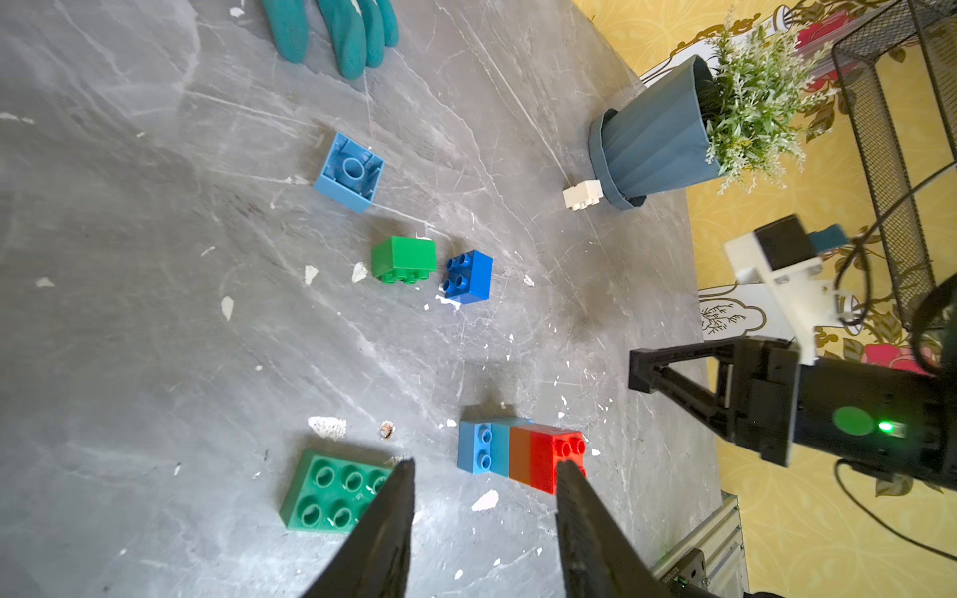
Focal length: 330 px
Q1. For alignment with the long green brick at column 332, row 489, how much vertical motion in the tool frame does the gripper need? No need to be exact.
A1. down by 8 centimetres

Q2. How distant is the light-blue square brick at column 349, row 171 from the gripper fingertips? No need to be exact.
A2. approx. 19 centimetres

Q3. In the gripper's frame, what is the left/right and up/down move toward the white brick at column 582, row 196? No need to be exact.
A3. right by 11 centimetres, then up by 1 centimetre

Q4. Gripper aimed at the blue brick at column 467, row 277, within 3 centimetres? Return a boolean.
A4. true

Q5. Fingertips: closer than 6 centimetres to the orange-brown brick at column 520, row 455? Return a boolean.
A5. false

Q6. Find: distance between gripper tips and the long light-blue brick at column 484, row 447. No need to be exact.
A6. approx. 16 centimetres

Q7. how should u move the fingers to reach the small green brick at column 404, row 258 (side, height, depth)
No need to be exact.
A7. left by 5 centimetres, then up by 1 centimetre, then forward by 13 centimetres

